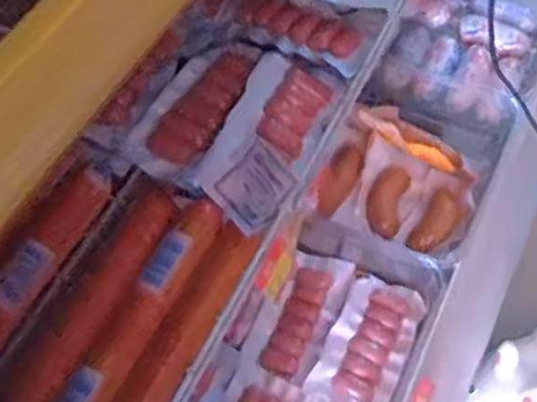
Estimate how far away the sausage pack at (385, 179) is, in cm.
72.4
